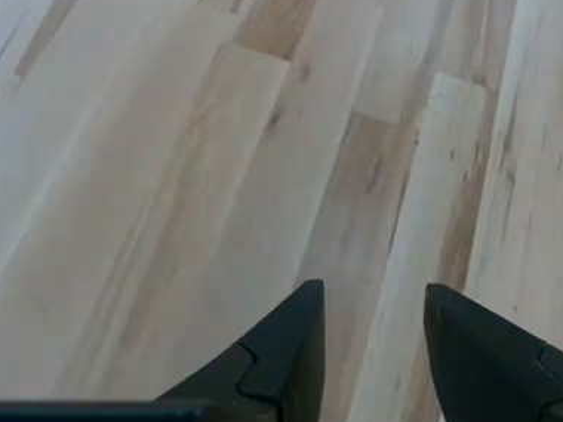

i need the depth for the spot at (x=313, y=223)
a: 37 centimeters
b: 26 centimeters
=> b
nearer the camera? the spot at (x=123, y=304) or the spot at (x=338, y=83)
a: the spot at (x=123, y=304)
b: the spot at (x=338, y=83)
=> a
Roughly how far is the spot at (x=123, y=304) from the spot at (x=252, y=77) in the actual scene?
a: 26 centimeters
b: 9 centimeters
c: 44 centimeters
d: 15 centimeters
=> d
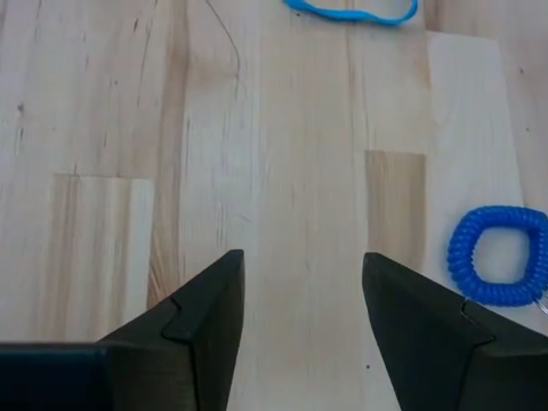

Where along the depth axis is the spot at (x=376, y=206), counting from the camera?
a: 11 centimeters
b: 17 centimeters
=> b
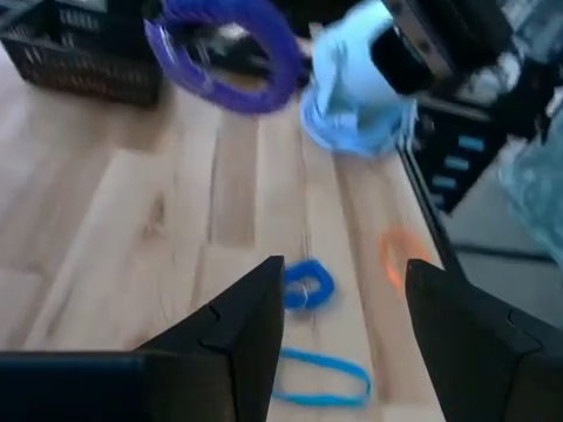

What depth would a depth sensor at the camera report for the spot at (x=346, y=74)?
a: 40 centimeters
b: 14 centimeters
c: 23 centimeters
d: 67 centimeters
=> a
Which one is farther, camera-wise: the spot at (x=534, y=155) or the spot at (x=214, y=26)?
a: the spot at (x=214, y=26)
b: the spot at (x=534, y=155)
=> b
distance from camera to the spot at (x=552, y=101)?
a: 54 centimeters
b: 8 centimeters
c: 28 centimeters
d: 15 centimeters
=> a
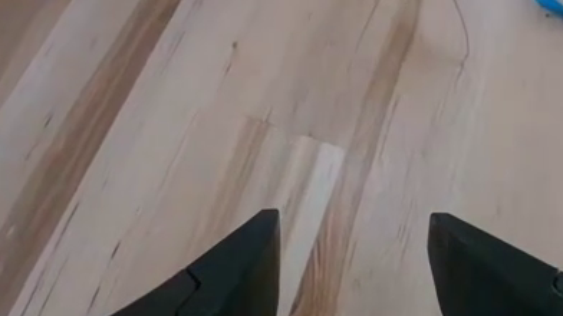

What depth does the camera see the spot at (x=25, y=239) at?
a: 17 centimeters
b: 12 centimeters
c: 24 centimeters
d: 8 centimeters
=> a
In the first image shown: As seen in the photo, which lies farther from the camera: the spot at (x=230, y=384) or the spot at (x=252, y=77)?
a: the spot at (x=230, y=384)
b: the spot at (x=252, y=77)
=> b
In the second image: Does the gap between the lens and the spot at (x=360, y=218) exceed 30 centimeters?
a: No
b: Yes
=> a
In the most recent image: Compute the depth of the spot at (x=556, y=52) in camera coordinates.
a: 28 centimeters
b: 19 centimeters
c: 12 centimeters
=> b
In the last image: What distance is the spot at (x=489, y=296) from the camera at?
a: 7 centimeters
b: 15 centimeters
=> a
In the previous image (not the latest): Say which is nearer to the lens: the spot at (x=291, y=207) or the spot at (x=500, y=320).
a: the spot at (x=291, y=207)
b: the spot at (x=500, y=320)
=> b
